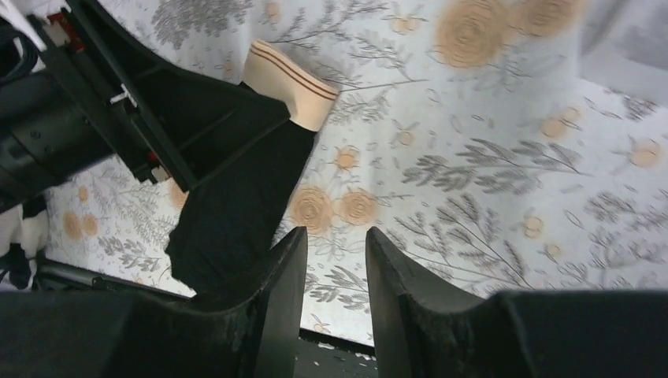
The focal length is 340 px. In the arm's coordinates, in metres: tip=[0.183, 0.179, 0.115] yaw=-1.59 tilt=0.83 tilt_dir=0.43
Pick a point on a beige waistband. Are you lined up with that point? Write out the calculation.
Beige waistband: pixel (276, 79)
Where the gripper would land if lowered straight down: (402, 198)
Gap right in the picture ≈ -0.079 m
Gap up in the picture ≈ 0.084 m
Picture right, in the arm's axes = (cos(yaw), sin(yaw)) = (cos(-1.59), sin(-1.59)) = (-0.019, -1.000)
Picture up, in the arm's axes = (-sin(yaw), cos(yaw)) = (1.000, -0.019)
Move = gap right · picture right + gap up · picture up = -0.079 · (-0.019, -1.000) + 0.084 · (1.000, -0.019) = (0.086, 0.077) m
Target = tip + move = (0.183, 0.179) + (0.086, 0.077) = (0.269, 0.256) m
Distance to move = √(0.086² + 0.077²) = 0.115 m
Lined up (within 0.02 m)? 0.115 ≥ 0.02, so no
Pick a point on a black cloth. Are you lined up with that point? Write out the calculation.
Black cloth: pixel (221, 235)
Where the gripper would land if lowered straight down: (402, 198)
Gap right in the picture ≈ -0.172 m
Gap up in the picture ≈ -0.047 m
Picture right, in the arm's axes = (cos(yaw), sin(yaw)) = (cos(-1.59), sin(-1.59)) = (-0.019, -1.000)
Picture up, in the arm's axes = (-sin(yaw), cos(yaw)) = (1.000, -0.019)
Move = gap right · picture right + gap up · picture up = -0.172 · (-0.019, -1.000) + (-0.047) · (1.000, -0.019) = (-0.044, 0.173) m
Target = tip + move = (0.183, 0.179) + (-0.044, 0.173) = (0.139, 0.352) m
Distance to move = √((-0.044)² + 0.173²) = 0.179 m
Lined up (within 0.02 m)? 0.179 ≥ 0.02, so no
